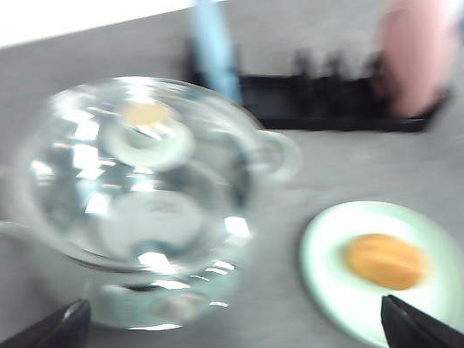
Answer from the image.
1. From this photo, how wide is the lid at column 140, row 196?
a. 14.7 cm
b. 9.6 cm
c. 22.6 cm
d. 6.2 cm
c
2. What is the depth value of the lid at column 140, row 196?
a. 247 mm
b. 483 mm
b
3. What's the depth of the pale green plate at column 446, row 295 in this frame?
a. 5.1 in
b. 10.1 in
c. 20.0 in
c
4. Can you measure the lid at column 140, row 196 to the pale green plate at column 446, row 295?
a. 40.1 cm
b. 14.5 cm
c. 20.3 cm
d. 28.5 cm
a
